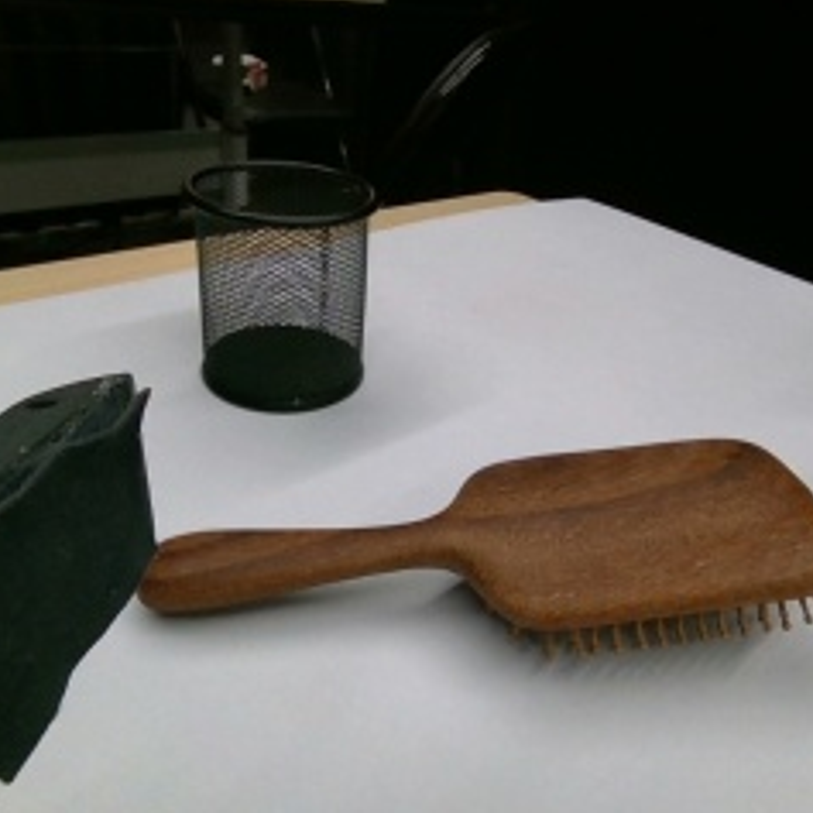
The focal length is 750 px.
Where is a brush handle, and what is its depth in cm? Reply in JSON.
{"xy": [217, 567], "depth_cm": 24.0}
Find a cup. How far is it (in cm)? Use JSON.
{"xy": [300, 279], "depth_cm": 32.5}
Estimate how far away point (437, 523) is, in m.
0.257
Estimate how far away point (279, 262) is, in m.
0.318
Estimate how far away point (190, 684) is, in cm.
22.6
